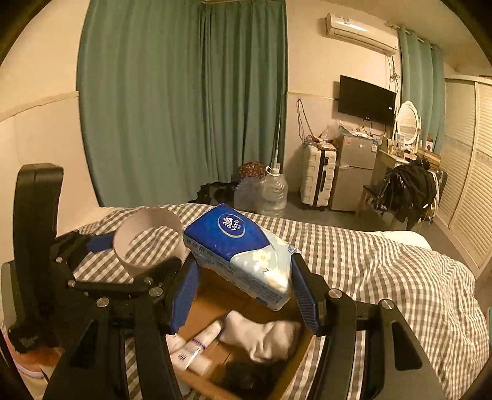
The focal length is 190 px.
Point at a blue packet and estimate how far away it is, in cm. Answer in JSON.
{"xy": [224, 241], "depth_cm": 10.3}
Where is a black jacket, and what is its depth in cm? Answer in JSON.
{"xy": [407, 192], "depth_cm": 83.5}
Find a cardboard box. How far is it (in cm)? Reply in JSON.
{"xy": [217, 296], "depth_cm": 31.8}
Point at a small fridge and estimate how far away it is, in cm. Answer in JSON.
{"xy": [356, 152], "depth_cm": 146.1}
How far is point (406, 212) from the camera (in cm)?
88.1
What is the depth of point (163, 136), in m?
1.22
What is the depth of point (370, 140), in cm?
139.0
